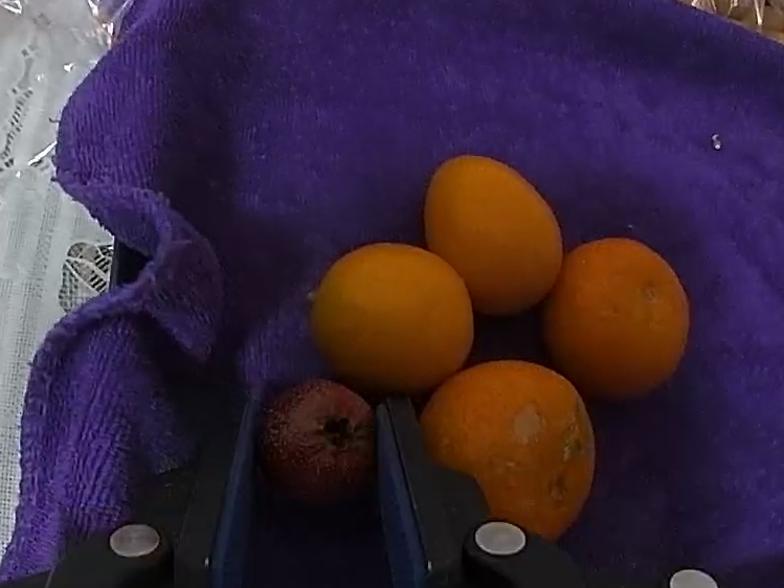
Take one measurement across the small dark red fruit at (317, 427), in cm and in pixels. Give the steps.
True size ≈ 2.4 cm
Opposite edges: (317, 379), (317, 503)
Apparent size = 503 - 379 = 124 px
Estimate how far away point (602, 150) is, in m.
0.195
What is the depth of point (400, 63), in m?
0.190
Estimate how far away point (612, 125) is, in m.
0.203
